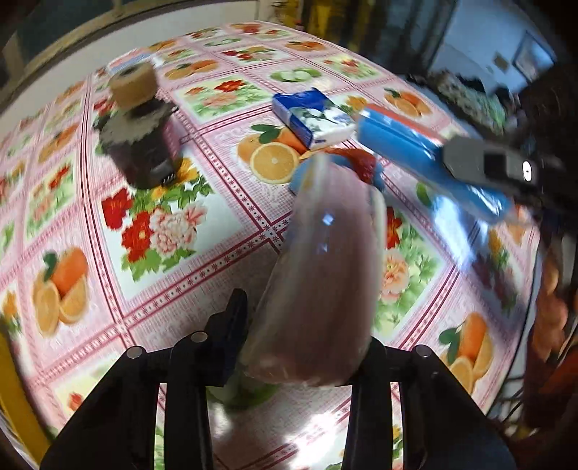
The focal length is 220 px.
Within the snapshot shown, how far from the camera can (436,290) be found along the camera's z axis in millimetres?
143

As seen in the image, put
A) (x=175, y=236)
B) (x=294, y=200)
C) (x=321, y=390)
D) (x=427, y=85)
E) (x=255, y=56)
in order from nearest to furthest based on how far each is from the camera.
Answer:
(x=321, y=390), (x=175, y=236), (x=294, y=200), (x=255, y=56), (x=427, y=85)

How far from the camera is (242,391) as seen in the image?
10.7 centimetres

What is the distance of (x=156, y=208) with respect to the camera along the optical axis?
153 millimetres

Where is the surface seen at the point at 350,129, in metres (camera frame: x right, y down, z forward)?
(0.069, -0.103, 0.186)

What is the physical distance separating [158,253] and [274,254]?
81 millimetres

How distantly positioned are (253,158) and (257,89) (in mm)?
133

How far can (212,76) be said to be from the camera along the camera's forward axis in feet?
0.820

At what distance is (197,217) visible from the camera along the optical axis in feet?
0.503

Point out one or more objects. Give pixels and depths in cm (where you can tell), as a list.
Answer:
- tablecloth (181, 260): 13.9 cm
- clear-wrapped pinkish pack (324, 274)

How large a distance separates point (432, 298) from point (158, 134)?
0.236 meters

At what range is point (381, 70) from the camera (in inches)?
12.01

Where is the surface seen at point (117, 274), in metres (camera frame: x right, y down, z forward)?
(-0.115, 0.026, 0.128)

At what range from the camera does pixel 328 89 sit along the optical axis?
25.2cm

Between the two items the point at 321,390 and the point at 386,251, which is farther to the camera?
the point at 386,251

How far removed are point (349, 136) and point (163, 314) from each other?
222 mm

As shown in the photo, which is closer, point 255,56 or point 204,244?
point 204,244

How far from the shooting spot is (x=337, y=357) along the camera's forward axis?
7.0cm
